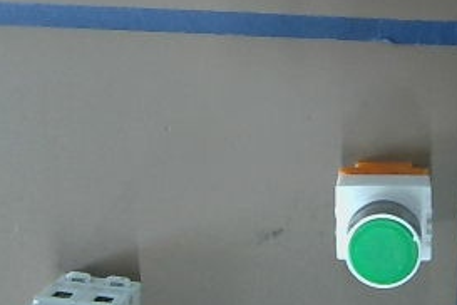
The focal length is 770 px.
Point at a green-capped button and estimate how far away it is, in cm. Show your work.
Pixel: (385, 250)
Edge pixels: (349, 252), (419, 252)
Apparent span = 419 − 349 = 70 px
Physical span ≈ 2.4 cm
Distance from the camera = focal length × physical span ÷ apparent span = 770 × 2.4 ÷ 70 = 26.4 cm
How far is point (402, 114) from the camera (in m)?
0.320
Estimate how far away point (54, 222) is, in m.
0.340
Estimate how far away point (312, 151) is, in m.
0.326
